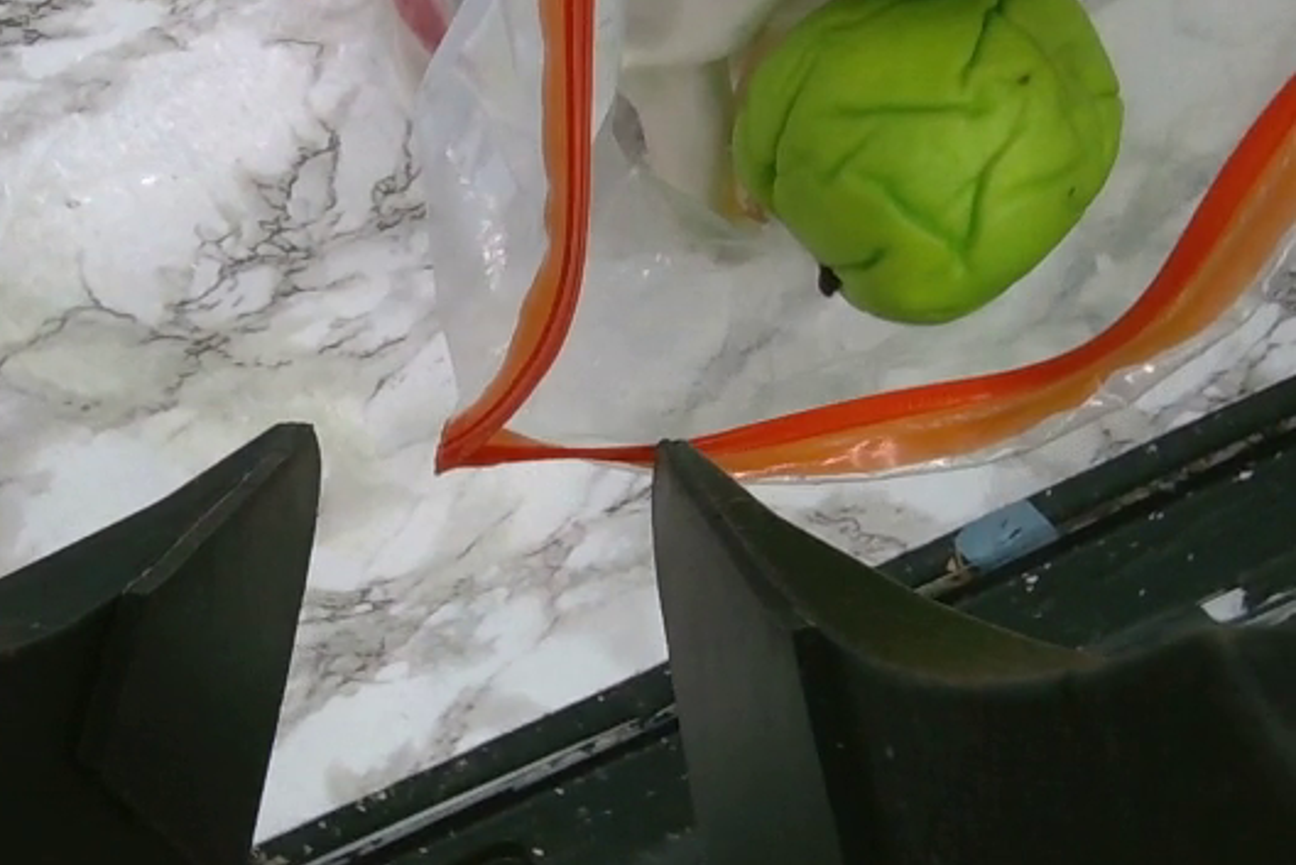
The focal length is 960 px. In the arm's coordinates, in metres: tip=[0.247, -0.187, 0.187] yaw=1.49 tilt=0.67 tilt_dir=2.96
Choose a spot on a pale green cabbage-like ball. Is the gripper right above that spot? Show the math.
Pale green cabbage-like ball: at (929, 135)
Spot straight below the gripper: (462, 293)
Gap right in the picture: about 0.079 m
Gap up in the picture: about 0.050 m
Picture right, in the arm's axes = (cos(yaw), sin(yaw)) = (cos(1.49), sin(1.49)) = (0.081, 0.997)
Picture up, in the arm's axes = (-sin(yaw), cos(yaw)) = (-0.997, 0.081)
Move = gap right * picture right + gap up * picture up = 0.079 * (0.081, 0.997) + 0.050 * (-0.997, 0.081) = (-0.043, 0.083) m
Goal = tip + move = (0.247, -0.187) + (-0.043, 0.083) = (0.204, -0.104) m
Distance to move = sqrt((-0.043)^2 + 0.083^2) = 0.093 m
Lined up (within 0.02 m)? 0.093 >= 0.02, so no
